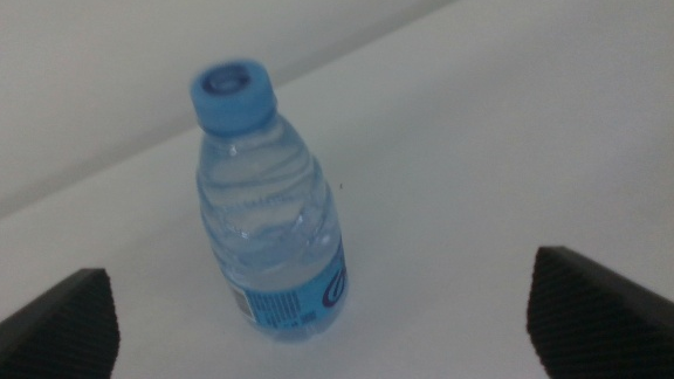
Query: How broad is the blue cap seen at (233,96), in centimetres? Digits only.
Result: 2.8
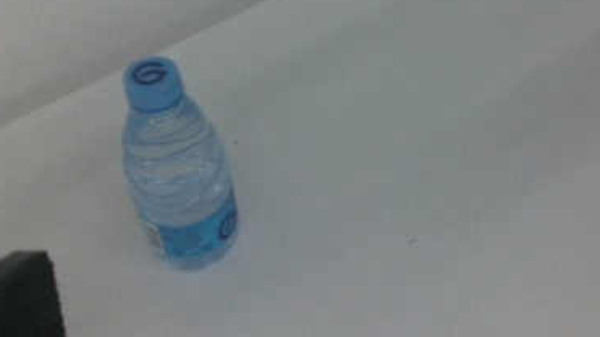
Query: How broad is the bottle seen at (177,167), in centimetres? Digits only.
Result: 5.9
